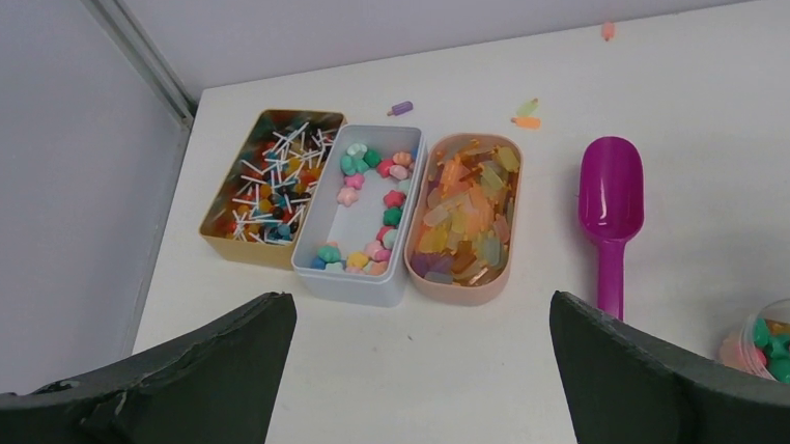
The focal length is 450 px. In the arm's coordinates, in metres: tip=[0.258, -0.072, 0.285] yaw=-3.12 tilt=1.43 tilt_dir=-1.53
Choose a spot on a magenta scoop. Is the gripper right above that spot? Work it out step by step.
Magenta scoop: pixel (611, 171)
Going straight down, the gripper lands at: (461, 436)
Offset right in the image ≈ 0.158 m
Offset up in the image ≈ 0.233 m
Image right, in the arm's axes = (cos(yaw), sin(yaw)) = (cos(-3.12), sin(-3.12)) = (-1.000, -0.022)
Image up, in the arm's axes = (-sin(yaw), cos(yaw)) = (0.022, -1.000)
Move = offset right * image right + offset up * image up = 0.158 * (-1.000, -0.022) + 0.233 * (0.022, -1.000) = (-0.153, -0.236) m
Target = tip + move = (0.258, -0.072) + (-0.153, -0.236) = (0.105, -0.308) m
Length of the move = sqrt((-0.153)^2 + (-0.236)^2) = 0.281 m
Lined up (within 0.02 m)? 0.281 >= 0.02, so no
